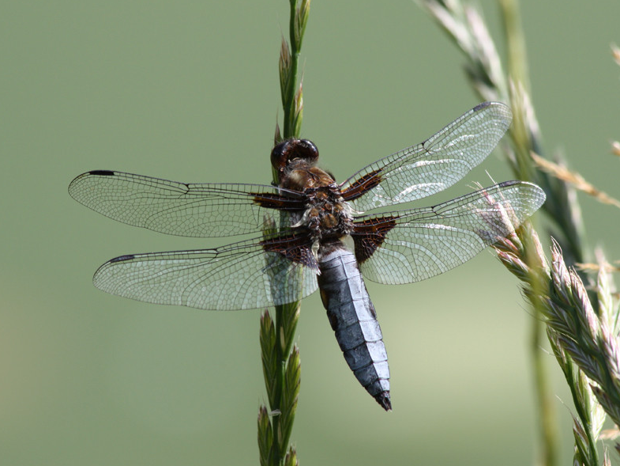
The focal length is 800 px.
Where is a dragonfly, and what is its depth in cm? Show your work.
Position in the image: (317, 233)
Edges: (96, 272), (542, 201)
Size in the image = sqrt((542 - 96)^2 + (272 - 201)^2) = 452 px
Physical size: about 7.0 cm
Distance from the camera = focal length * physical size / size in the image = 800 * 7.0 / 452 = 12.4 cm
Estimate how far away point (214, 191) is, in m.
0.122
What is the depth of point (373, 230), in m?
0.129
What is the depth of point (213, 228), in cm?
12.4
